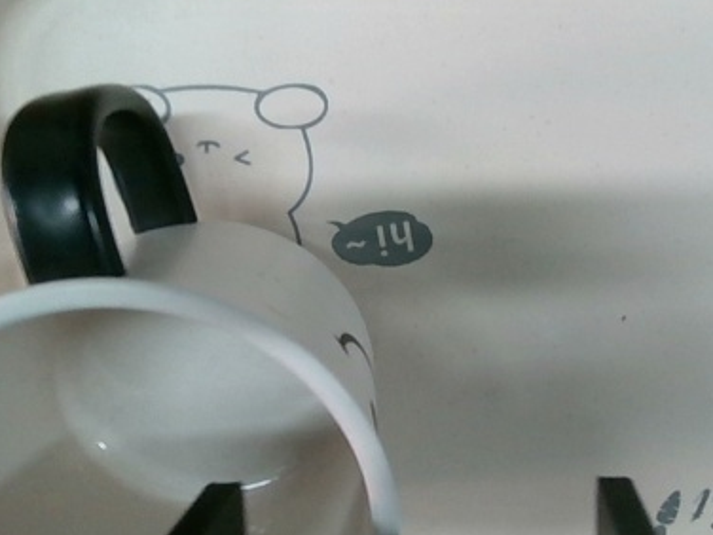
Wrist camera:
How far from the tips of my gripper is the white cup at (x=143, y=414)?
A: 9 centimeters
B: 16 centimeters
A
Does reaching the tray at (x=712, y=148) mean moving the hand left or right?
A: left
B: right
B
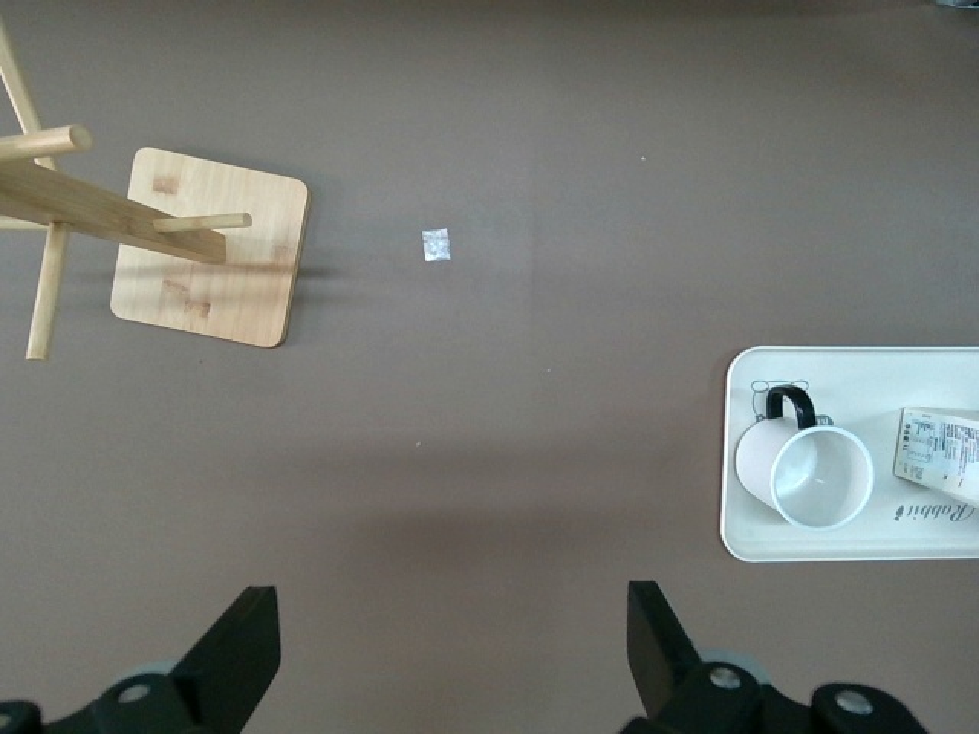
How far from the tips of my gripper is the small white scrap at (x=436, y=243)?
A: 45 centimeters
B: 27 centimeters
A
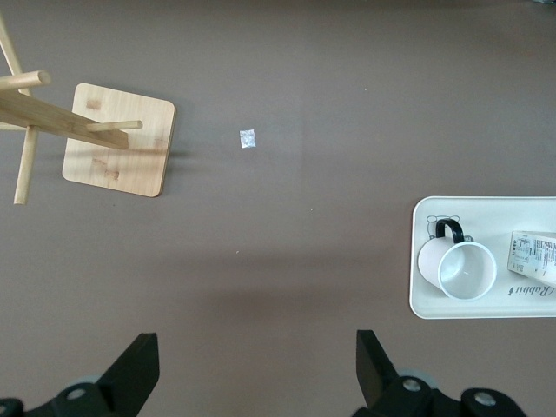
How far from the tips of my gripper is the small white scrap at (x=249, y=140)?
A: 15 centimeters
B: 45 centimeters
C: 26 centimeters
B
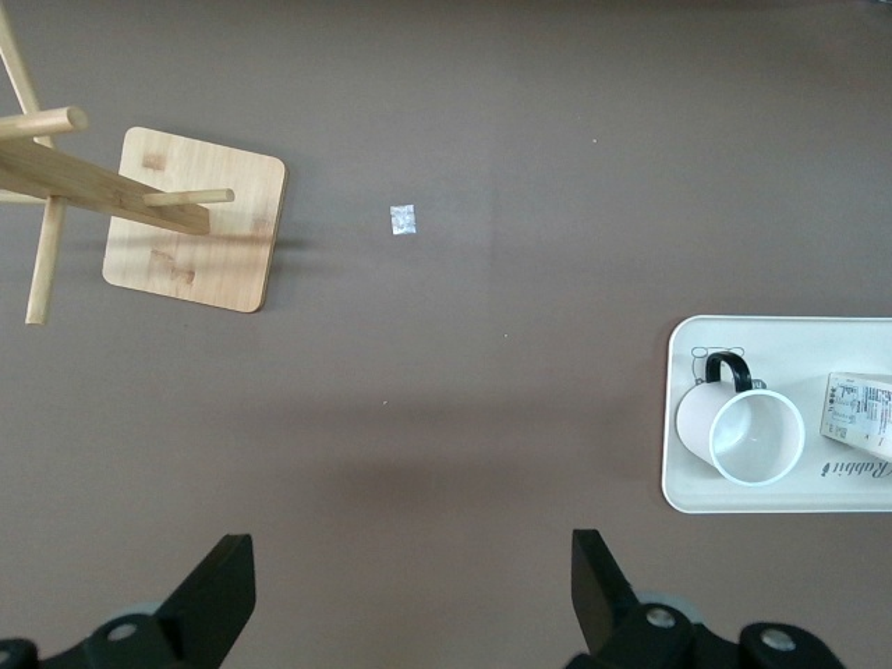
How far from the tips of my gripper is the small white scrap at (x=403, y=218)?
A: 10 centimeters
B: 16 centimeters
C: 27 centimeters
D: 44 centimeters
D
